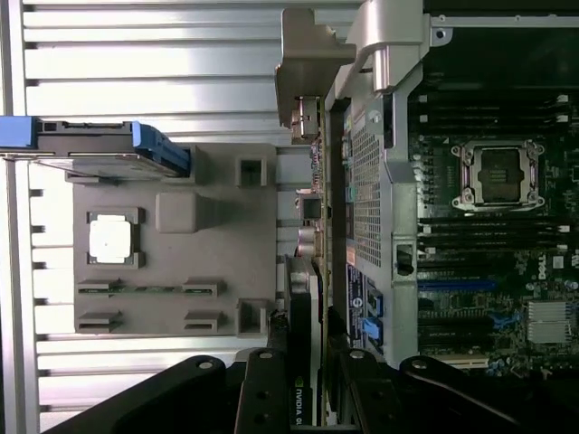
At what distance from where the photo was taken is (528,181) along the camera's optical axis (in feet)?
1.230

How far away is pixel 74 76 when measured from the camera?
1.265 feet

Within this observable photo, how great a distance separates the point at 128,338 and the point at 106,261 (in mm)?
91

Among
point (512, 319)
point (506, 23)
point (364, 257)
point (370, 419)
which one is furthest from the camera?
point (512, 319)

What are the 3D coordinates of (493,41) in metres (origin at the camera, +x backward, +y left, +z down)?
(-0.250, -0.145, -0.128)

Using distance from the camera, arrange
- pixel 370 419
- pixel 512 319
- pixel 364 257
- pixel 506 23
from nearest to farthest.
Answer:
pixel 370 419
pixel 506 23
pixel 364 257
pixel 512 319

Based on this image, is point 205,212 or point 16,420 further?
point 16,420

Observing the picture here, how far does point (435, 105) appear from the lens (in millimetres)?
372

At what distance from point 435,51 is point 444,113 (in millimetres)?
157

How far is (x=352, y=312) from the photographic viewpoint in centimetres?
38.0

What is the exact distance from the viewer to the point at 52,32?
0.384 m

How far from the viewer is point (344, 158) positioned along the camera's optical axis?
367mm

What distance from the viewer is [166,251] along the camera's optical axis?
384mm

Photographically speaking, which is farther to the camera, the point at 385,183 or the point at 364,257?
the point at 364,257

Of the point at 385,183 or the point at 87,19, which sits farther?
the point at 87,19

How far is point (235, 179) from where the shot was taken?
34.6 cm

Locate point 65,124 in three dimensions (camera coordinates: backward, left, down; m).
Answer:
(-0.233, 0.147, -0.064)

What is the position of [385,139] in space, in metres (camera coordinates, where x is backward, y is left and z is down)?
(-0.241, -0.066, -0.055)

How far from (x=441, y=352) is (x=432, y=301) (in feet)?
0.184

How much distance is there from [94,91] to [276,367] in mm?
399

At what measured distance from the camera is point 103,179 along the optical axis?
0.351 metres

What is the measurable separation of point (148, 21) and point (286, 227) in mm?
271

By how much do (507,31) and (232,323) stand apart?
1.145 feet
